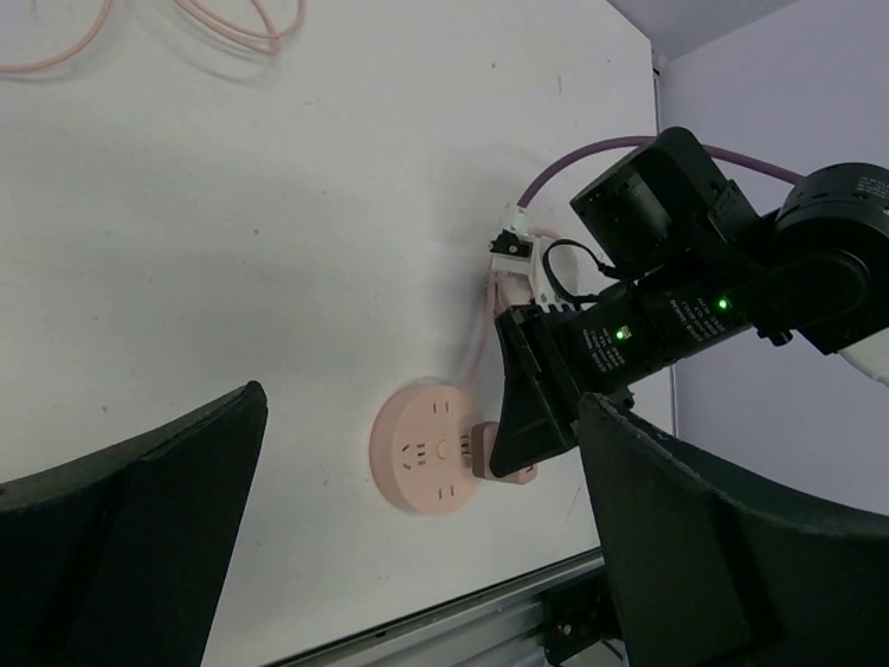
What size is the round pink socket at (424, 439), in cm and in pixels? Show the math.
Real span ≈ 9.6 cm
Endpoints: (421, 514), (427, 384)
Span in the image = sqrt((427 - 421)^2 + (514 - 384)^2) = 130 px
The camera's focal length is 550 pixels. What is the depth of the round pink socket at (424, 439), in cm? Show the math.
Distance from the camera = focal length * real span / span in the image = 550 * 9.6 / 130 = 40.6 cm
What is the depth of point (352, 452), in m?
0.400
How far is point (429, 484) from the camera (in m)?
0.412
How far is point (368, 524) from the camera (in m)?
0.406
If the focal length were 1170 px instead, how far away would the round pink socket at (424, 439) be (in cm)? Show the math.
Distance from the camera = focal length * real span / span in the image = 1170 * 9.6 / 130 = 86.4 cm
